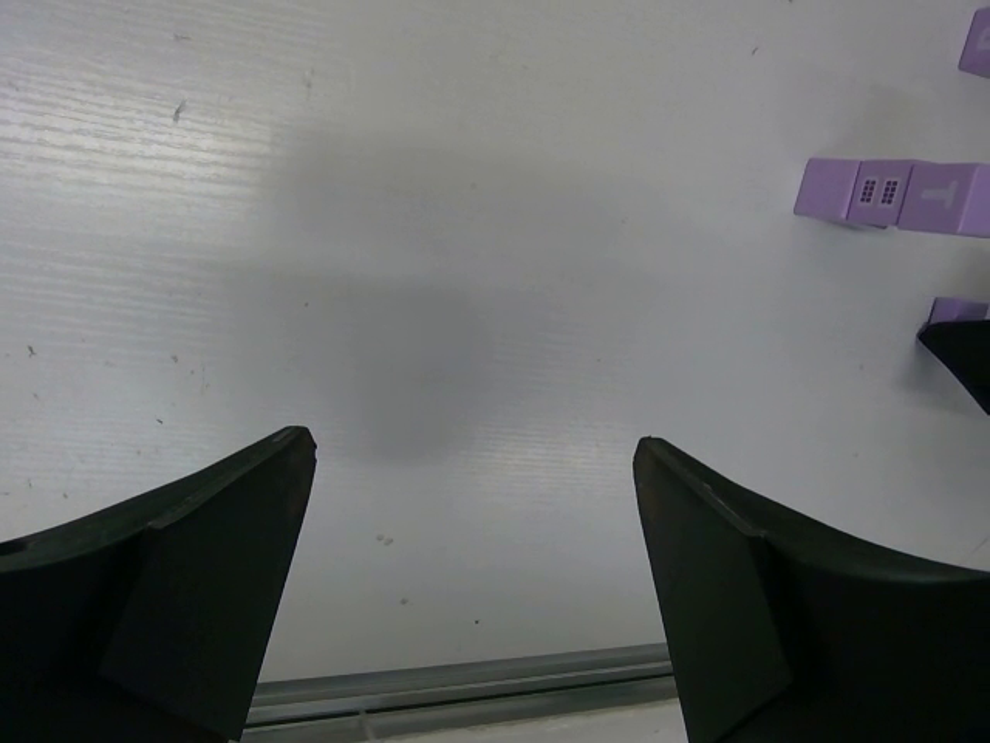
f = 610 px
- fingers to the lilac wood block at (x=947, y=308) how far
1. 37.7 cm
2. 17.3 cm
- 1
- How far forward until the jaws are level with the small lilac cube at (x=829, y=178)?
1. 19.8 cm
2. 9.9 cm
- 1
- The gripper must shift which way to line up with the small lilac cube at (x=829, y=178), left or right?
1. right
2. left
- 1
